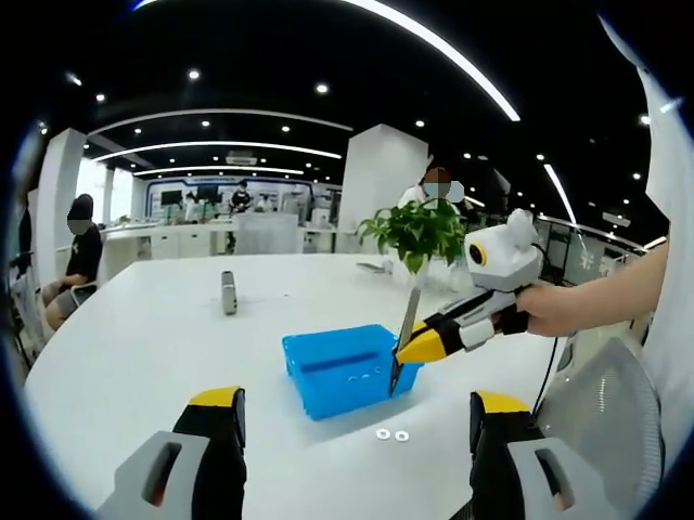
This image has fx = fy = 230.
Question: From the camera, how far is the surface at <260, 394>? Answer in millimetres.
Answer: 251mm

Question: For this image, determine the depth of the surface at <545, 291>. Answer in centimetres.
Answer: 18.1cm

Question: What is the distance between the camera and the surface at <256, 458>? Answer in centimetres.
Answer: 16.0cm

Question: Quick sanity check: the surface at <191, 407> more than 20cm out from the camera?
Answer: No

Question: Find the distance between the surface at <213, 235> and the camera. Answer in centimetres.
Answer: 224.7cm

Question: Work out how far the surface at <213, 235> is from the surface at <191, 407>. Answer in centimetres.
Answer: 280.7cm

